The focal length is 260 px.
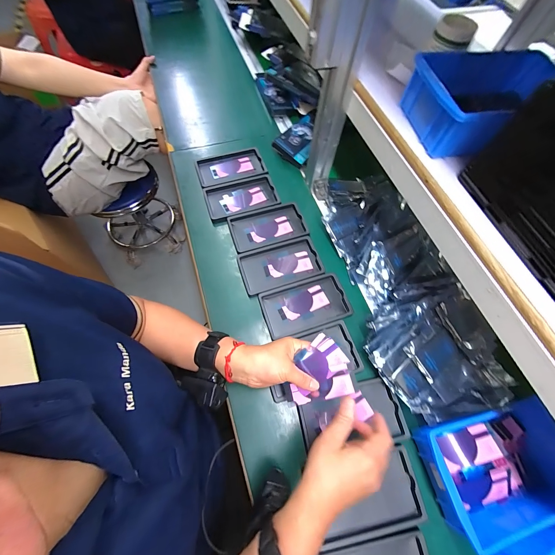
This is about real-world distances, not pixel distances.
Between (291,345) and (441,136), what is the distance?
33.3cm

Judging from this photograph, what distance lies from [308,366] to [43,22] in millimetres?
2212

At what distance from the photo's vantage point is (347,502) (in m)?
0.284

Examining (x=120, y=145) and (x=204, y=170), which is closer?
(x=204, y=170)

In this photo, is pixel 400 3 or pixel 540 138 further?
pixel 400 3

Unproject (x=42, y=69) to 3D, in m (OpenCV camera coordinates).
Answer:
(-0.624, -0.554, 0.680)

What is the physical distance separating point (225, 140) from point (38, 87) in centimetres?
56.1

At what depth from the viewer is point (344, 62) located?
0.389 metres

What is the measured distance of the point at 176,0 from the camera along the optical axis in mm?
889

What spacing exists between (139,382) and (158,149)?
0.806 meters

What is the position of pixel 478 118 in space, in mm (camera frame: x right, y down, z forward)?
(226, -179, 288)

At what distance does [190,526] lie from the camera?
0.269m

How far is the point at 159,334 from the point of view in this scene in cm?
38.8

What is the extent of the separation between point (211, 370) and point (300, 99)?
2.393ft

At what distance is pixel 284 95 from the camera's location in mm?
720

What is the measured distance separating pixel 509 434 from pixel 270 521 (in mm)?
381

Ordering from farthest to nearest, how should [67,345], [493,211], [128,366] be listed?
[493,211] → [128,366] → [67,345]

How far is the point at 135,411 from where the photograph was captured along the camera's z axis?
0.245 m

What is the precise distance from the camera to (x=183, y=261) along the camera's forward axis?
1348 mm

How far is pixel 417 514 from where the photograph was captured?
36.1 cm

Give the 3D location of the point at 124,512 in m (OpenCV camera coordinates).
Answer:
(-0.118, 0.182, 0.198)

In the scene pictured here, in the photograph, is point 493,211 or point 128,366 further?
point 493,211

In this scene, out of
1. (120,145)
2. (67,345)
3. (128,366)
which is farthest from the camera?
(120,145)
